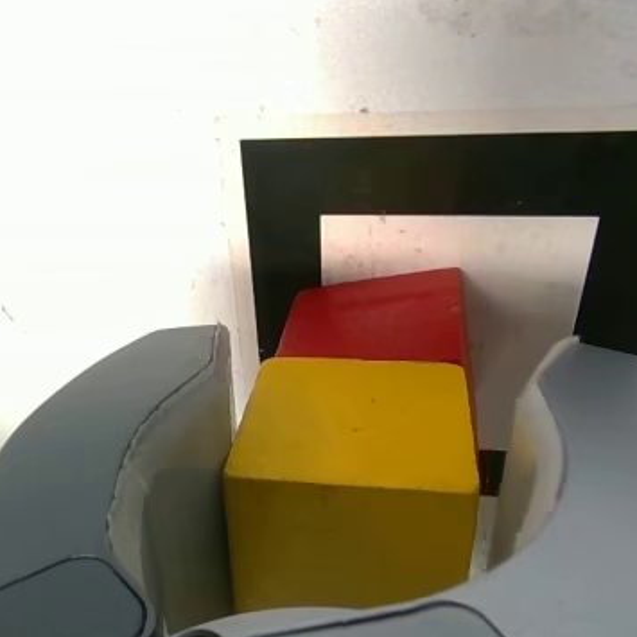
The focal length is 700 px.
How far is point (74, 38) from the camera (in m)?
0.156
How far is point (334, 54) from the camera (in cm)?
14.5
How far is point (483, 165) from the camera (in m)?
0.151
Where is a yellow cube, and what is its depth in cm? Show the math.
Position in the image: (349, 472)
Edge pixels: (224, 486), (475, 475)
Span in pixels = √((475 - 224)² + (486 - 475)²) = 251 px
Real span ≈ 3.9 cm
Distance from the camera = focal length · real span / span in pixels = 700 · 3.9 / 251 = 10.9 cm
